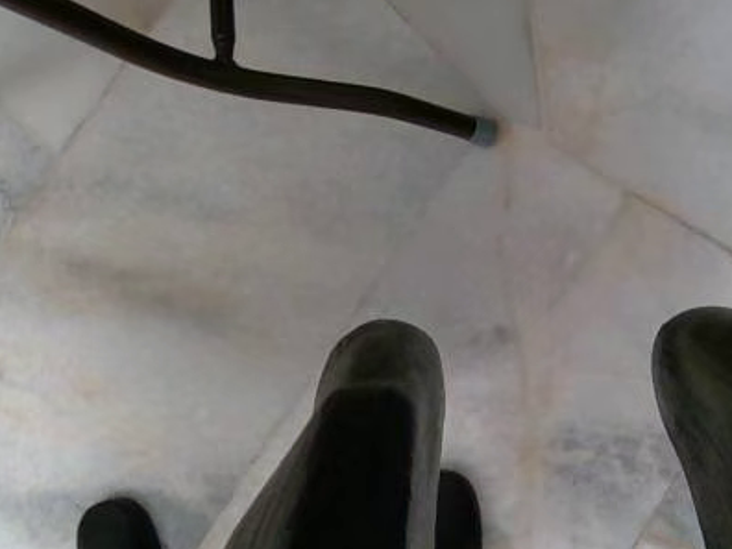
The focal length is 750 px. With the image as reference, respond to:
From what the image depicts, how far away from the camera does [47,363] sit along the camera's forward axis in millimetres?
707

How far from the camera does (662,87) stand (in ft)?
2.149

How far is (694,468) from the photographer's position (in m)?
0.084

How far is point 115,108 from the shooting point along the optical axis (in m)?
0.735

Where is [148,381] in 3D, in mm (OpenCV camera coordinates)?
(-191, 97, 687)

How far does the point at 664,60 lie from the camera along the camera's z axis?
0.659 meters

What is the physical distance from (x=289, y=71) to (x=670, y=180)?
0.361 meters

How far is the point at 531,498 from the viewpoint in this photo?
615 millimetres

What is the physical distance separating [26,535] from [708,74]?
0.736 m

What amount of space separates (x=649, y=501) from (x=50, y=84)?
0.667 meters

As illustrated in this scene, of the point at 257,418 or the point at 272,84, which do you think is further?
the point at 257,418

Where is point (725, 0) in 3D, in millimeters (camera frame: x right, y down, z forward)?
(330, -251, 661)

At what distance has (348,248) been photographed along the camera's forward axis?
26.60 inches

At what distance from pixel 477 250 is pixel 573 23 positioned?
0.230 meters

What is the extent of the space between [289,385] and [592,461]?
0.890 feet

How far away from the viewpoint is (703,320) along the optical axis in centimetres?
9.2

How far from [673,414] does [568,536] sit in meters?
0.570

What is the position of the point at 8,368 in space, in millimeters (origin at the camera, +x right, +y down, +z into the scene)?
(-322, 87, 713)

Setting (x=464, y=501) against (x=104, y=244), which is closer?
(x=464, y=501)

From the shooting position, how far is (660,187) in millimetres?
639
